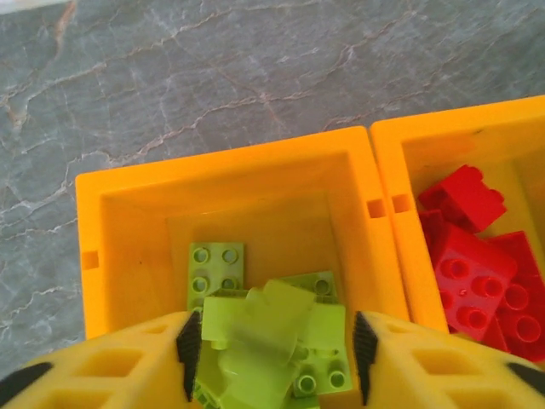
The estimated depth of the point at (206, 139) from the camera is 21.8 centimeters.
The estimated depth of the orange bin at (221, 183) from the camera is 14.3 centimeters.
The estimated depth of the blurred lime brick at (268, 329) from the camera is 14.8 centimeters.
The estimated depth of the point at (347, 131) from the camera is 13.4 centimeters.
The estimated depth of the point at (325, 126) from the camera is 21.7 centimeters.
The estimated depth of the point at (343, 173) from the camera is 14.5 centimeters.
